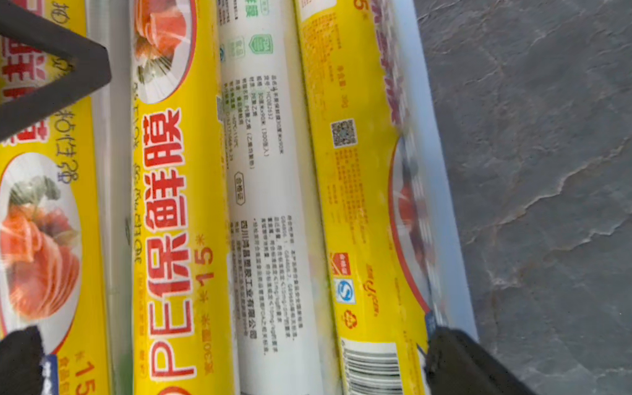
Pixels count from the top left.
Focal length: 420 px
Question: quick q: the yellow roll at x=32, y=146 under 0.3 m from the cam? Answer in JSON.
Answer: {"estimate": true}

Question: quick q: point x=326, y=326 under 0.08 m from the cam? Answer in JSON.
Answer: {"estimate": false}

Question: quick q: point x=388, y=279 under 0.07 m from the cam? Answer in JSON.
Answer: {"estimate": false}

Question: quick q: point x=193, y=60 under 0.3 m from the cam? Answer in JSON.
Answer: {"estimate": true}

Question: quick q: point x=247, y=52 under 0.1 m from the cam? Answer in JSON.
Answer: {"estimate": false}

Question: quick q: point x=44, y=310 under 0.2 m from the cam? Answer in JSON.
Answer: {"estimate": true}

